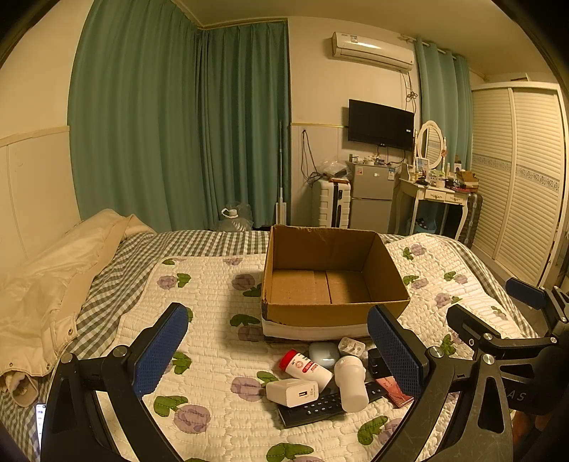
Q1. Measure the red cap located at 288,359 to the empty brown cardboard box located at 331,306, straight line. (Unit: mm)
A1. Around 100 millimeters.

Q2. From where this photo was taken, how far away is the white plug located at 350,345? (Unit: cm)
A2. Depth: 28.8 centimeters.

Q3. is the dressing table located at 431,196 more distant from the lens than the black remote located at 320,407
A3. Yes.

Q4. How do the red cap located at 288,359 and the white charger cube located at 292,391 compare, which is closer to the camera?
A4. Closer: the white charger cube

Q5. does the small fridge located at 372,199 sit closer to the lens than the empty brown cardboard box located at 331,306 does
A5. No.

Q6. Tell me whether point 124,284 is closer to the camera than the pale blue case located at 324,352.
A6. No.

